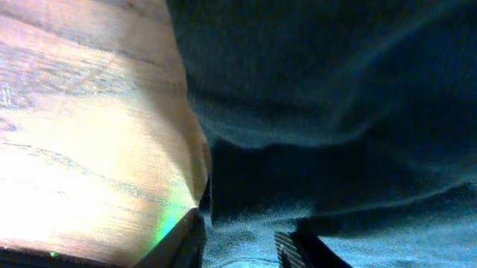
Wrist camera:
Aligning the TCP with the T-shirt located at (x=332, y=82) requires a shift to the right.
